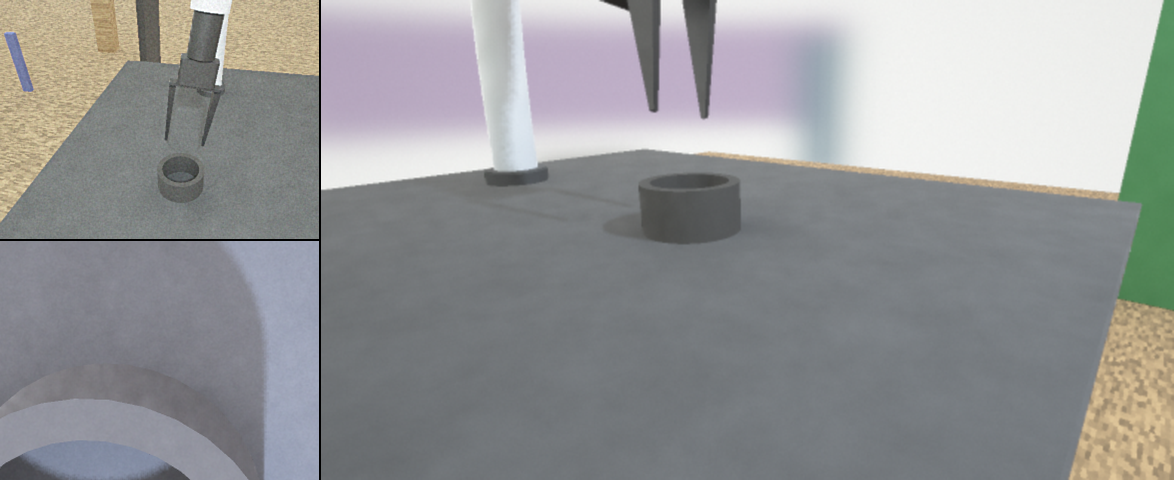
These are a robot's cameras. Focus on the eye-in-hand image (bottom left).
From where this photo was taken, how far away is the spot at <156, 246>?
213 mm
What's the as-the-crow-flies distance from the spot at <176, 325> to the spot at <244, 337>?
20 mm
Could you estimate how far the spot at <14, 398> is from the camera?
204 mm
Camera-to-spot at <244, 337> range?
216 mm
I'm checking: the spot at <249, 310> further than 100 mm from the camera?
Yep
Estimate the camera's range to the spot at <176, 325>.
216 mm
